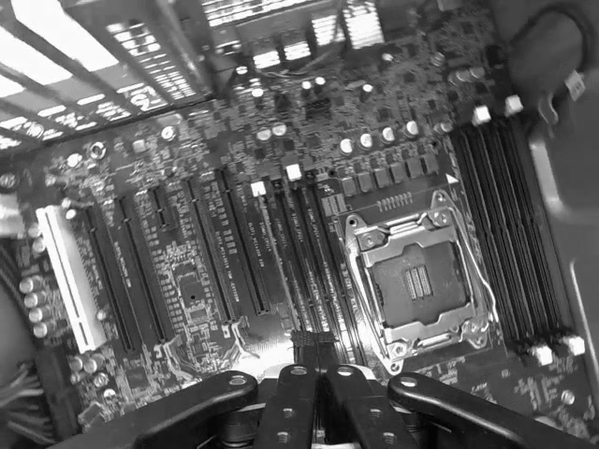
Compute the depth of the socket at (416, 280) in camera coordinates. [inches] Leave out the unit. 8.9
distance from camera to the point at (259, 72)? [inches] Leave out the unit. 8.5
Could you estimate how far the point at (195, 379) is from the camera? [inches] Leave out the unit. 8.9
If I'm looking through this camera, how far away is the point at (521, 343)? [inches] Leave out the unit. 8.7
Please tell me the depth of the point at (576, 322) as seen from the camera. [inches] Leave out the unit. 9.1
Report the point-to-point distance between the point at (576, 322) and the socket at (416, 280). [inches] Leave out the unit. 4.2
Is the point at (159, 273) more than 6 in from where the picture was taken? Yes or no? Yes
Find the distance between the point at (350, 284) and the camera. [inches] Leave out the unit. 8.9
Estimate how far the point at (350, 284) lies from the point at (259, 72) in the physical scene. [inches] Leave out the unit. 5.4
